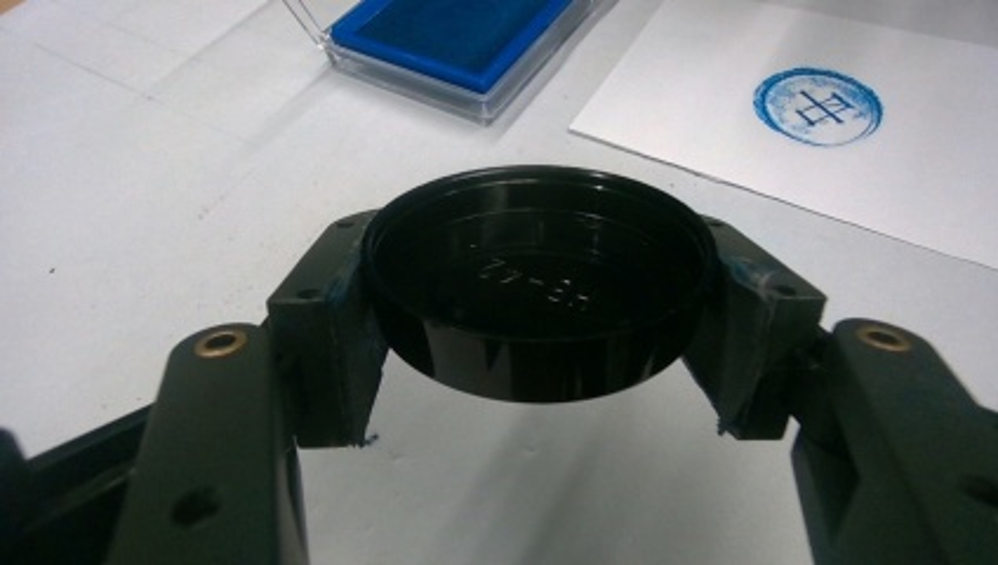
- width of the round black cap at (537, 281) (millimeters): 52
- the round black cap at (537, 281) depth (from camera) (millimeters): 90
